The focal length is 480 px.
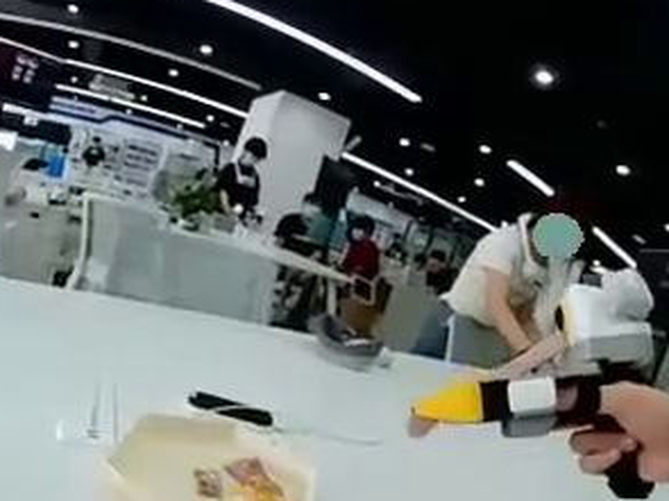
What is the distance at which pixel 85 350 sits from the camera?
25.82 inches

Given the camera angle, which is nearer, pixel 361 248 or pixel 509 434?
pixel 509 434

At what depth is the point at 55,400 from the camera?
0.483 metres

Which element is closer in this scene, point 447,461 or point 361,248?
point 447,461

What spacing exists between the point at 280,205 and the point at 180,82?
2490 mm

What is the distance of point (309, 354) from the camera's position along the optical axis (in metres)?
1.072

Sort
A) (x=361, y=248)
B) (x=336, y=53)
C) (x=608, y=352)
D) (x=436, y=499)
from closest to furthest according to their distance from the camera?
(x=608, y=352)
(x=436, y=499)
(x=336, y=53)
(x=361, y=248)

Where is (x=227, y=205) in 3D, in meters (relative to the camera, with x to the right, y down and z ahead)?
(-0.913, -0.413, 4.101)

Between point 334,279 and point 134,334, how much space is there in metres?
2.940

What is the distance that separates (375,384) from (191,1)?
15.121 feet

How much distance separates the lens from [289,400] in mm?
744

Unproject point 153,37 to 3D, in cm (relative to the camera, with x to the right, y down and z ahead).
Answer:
(-205.1, -258.7, 495.3)

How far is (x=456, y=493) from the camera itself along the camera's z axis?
0.592 meters

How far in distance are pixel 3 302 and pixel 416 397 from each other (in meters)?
0.863

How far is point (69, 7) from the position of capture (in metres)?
4.276

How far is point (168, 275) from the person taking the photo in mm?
1161

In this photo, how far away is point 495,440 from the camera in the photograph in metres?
0.882

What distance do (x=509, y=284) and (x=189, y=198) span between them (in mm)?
2343

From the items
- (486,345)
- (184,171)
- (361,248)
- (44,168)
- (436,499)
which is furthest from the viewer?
(184,171)

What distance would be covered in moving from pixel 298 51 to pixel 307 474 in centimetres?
518.6

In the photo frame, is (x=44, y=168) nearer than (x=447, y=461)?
No

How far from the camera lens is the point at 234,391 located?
71.2 centimetres

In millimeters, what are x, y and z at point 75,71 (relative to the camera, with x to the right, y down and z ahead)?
(-3700, -2841, 6017)
